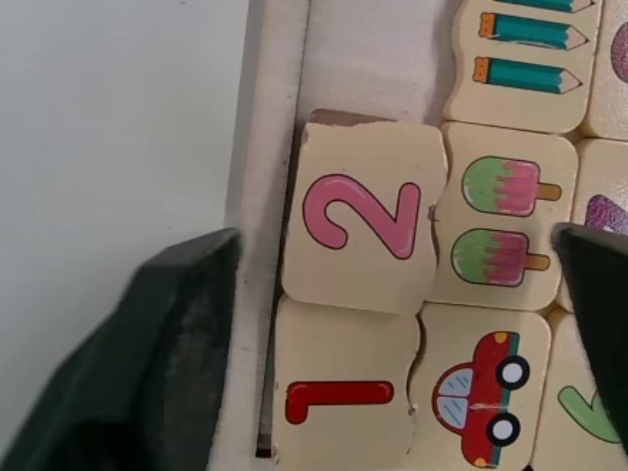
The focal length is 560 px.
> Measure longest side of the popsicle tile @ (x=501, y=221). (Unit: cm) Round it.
3 cm
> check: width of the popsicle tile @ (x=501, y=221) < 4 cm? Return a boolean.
True
